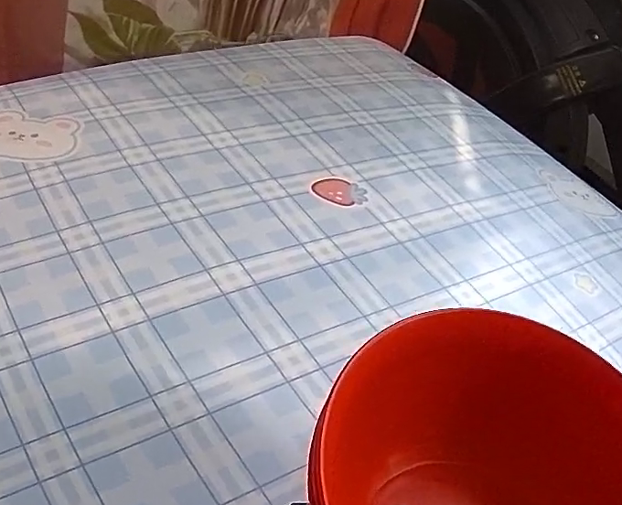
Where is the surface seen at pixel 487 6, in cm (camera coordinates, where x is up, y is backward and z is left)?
(30.5, -77.4, -20.9)

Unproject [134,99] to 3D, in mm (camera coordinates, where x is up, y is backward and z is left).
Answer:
(94, -396, 106)

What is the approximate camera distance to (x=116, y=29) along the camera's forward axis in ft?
1.896

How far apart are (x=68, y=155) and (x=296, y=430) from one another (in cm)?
19.3

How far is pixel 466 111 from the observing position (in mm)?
486

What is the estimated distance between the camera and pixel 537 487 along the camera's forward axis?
0.191 metres

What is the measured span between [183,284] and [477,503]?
0.155 meters

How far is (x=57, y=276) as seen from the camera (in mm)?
273

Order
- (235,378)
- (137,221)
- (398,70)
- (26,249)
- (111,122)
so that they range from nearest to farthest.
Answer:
(235,378) → (26,249) → (137,221) → (111,122) → (398,70)

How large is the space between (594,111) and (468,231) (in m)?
0.456

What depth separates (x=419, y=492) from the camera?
0.610 ft

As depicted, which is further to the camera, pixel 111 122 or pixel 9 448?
pixel 111 122

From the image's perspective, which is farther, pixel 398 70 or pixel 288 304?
pixel 398 70

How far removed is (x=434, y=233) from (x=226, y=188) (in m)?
0.111

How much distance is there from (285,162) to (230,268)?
9.7cm

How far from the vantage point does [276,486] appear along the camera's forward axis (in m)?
0.225

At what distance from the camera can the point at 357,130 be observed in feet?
1.388

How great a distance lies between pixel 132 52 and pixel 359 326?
1.395 ft

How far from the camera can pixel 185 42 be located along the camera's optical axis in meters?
0.633

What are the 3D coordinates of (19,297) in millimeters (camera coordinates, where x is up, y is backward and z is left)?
(-15, -259, 119)

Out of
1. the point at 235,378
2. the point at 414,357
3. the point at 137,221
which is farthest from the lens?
the point at 137,221

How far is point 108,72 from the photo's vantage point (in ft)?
1.387

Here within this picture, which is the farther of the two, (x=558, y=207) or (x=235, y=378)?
(x=558, y=207)
